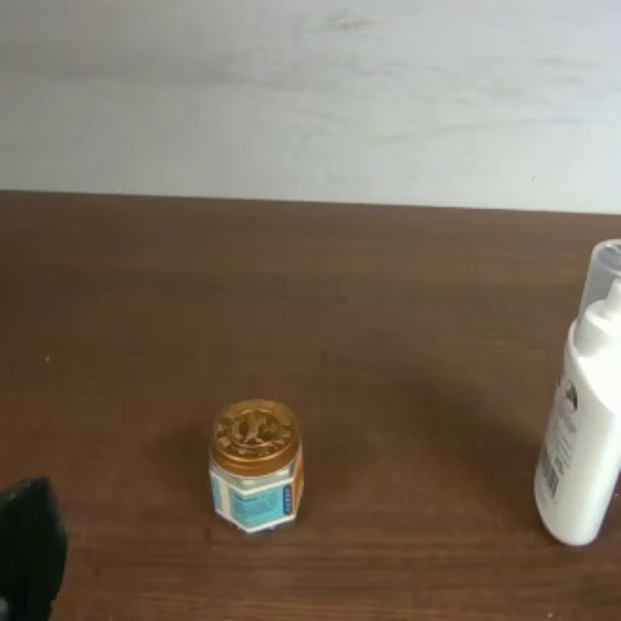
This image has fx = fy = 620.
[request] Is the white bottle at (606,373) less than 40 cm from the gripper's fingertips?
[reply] yep
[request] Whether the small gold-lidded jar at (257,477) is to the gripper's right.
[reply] nope
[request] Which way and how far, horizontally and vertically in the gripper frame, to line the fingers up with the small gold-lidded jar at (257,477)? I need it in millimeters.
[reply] 47 to the left, 118 down
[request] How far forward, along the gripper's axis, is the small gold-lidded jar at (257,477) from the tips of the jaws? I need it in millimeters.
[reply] 132
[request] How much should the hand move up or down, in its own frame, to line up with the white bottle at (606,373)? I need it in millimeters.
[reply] 62 down
